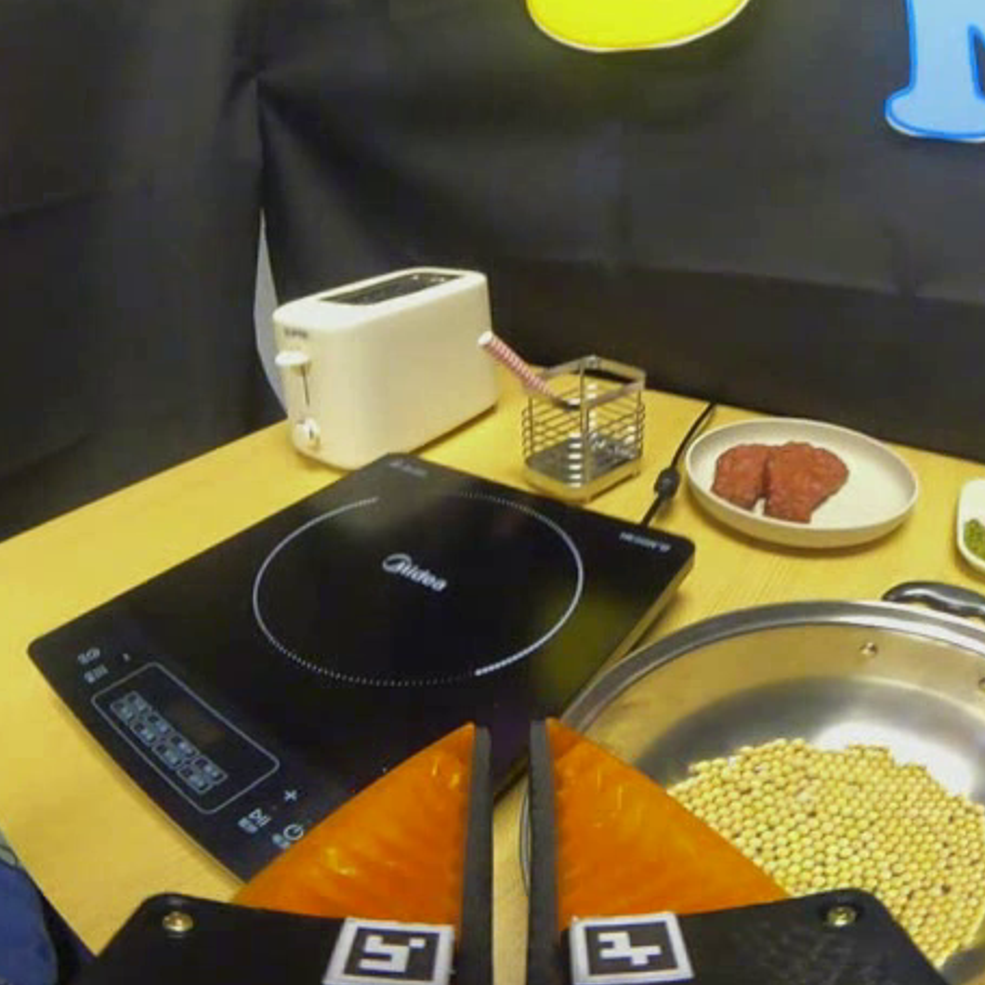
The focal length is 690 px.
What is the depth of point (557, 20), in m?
0.68
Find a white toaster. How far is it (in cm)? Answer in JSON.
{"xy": [382, 360], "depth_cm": 61.9}
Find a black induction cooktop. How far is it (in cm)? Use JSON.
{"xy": [401, 615], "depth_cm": 37.4}
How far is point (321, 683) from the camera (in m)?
0.32
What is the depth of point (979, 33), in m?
0.42
